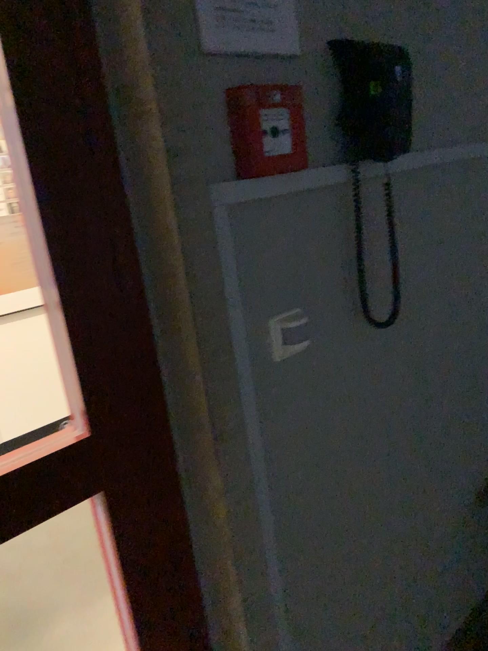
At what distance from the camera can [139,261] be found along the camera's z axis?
2.66ft

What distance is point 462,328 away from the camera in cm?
145

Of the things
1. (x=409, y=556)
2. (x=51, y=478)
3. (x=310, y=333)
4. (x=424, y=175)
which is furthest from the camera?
(x=409, y=556)

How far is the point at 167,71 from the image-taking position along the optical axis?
28.6 inches

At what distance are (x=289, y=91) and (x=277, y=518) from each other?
30.0 inches

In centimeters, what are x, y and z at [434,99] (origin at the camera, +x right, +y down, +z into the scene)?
(46, -53, 130)

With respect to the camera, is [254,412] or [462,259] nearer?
[254,412]

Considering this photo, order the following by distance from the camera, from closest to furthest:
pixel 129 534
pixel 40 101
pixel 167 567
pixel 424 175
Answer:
1. pixel 40 101
2. pixel 129 534
3. pixel 167 567
4. pixel 424 175

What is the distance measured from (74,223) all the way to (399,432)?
0.93m

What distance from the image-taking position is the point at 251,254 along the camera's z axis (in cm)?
91

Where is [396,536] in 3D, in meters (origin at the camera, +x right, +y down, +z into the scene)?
(0.38, 0.54, 1.34)

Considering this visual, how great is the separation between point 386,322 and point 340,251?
24 cm

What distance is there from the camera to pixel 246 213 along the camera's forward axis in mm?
902

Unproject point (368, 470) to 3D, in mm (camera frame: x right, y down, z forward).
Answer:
(286, 345, 1226)

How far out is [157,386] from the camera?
856 millimetres

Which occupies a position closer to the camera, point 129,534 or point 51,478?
point 51,478

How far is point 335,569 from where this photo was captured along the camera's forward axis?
1167 millimetres

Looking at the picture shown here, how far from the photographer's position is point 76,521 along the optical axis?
247cm

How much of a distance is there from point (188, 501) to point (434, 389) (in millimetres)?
780

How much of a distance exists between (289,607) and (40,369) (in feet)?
9.51

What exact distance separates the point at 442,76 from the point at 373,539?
3.68 ft

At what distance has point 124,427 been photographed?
2.70ft

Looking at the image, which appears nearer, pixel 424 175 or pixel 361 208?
pixel 361 208
